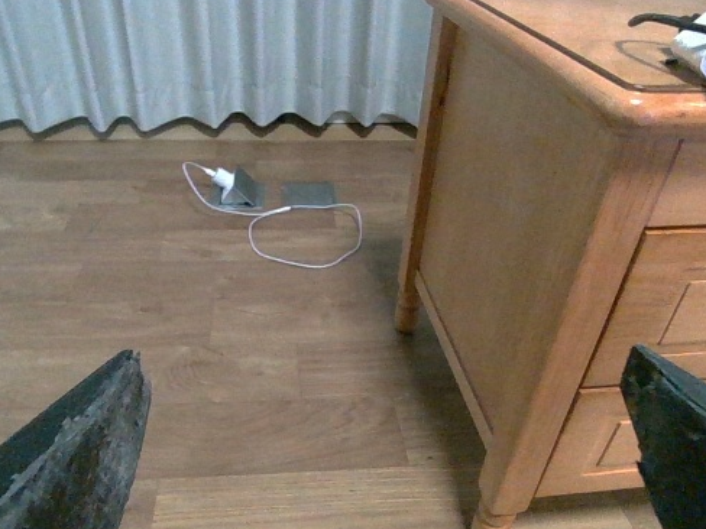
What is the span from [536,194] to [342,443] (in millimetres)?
449

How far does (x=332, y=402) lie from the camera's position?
32.28 inches

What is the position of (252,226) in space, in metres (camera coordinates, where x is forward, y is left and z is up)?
(1.216, 0.214, 0.081)

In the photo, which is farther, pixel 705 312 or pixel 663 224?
pixel 705 312

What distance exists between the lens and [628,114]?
32.5 centimetres

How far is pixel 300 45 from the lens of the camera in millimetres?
1500

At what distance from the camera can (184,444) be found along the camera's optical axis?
0.74 metres

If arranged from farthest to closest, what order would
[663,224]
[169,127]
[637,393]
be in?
[169,127] > [663,224] > [637,393]

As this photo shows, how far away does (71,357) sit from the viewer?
859mm

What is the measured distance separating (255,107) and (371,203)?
19.01 inches

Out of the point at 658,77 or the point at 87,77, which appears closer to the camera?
the point at 658,77

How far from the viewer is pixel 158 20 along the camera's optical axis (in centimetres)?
139.5

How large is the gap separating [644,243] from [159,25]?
52.95 inches

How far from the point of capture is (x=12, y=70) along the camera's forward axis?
1390 mm

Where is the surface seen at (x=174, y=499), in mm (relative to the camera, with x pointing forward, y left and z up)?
(674, 212, -279)

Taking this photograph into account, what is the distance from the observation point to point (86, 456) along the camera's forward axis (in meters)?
0.08

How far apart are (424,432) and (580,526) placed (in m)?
0.21

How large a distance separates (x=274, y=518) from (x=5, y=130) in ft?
4.53

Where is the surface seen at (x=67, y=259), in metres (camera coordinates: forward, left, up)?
(1.066, 0.544, 0.010)

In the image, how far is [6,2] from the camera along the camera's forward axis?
129.9 centimetres

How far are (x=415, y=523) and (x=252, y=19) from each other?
1242mm

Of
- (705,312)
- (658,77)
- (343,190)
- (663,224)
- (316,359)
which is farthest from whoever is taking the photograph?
(343,190)
